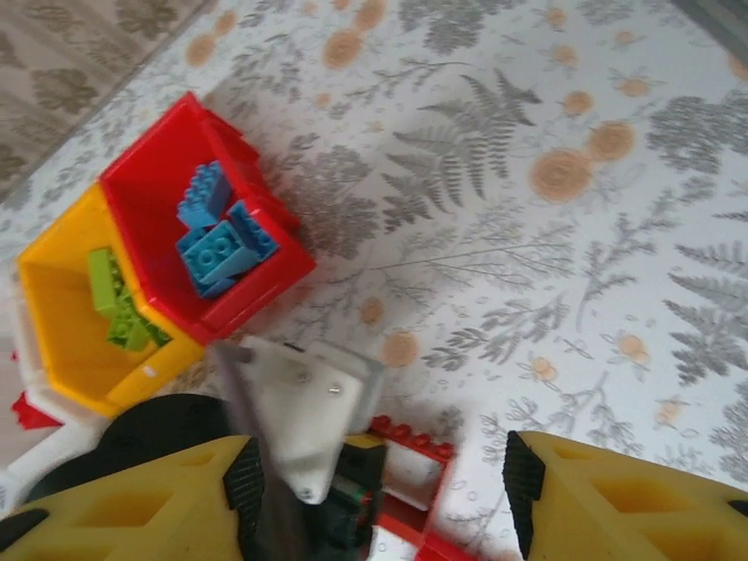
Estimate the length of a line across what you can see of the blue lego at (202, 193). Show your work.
Actual size ~ 3.7 cm
Opposite edges: (189, 187), (225, 205)
Size in the image = sqrt((225 - 189)**2 + (205 - 187)**2) = 40 px
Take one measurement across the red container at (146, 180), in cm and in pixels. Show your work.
Actual size ~ 18.4 cm
Opposite edges: (136, 142), (264, 305)
Size in the image = sqrt((264 - 136)**2 + (305 - 142)**2) = 207 px
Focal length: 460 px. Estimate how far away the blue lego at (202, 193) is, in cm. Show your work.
Depth = focal length * actual size / size in the image = 460 * 3.7 / 40 = 42.5 cm
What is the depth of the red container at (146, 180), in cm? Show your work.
Depth = focal length * actual size / size in the image = 460 * 18.4 / 207 = 40.9 cm
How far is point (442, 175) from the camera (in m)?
0.37
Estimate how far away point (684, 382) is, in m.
0.28
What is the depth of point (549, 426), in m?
0.31
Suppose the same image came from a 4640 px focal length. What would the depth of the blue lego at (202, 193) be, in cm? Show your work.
Depth = focal length * actual size / size in the image = 4640 * 3.7 / 40 = 429.2 cm
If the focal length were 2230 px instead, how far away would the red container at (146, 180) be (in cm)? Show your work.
Depth = focal length * actual size / size in the image = 2230 * 18.4 / 207 = 198.2 cm
